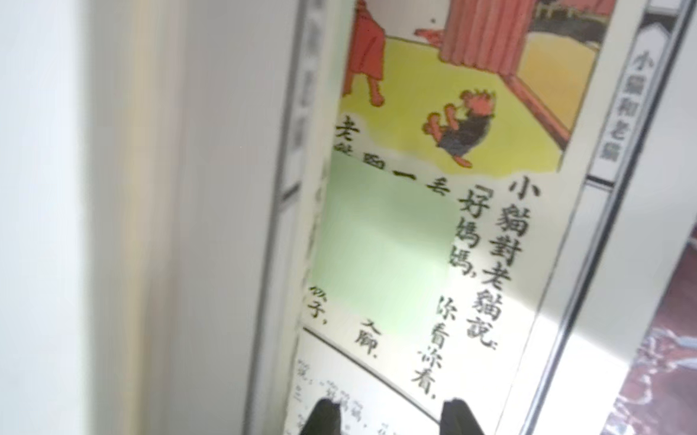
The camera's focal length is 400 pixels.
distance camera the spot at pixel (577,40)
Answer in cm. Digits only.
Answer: 9.6
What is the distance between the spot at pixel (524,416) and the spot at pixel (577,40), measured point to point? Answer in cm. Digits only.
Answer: 10.7
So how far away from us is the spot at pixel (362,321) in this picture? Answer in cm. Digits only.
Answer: 15.6
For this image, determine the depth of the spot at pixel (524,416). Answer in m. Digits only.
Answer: 0.127
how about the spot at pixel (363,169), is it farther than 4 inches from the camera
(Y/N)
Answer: Y
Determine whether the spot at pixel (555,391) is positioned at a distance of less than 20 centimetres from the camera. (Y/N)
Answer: Y
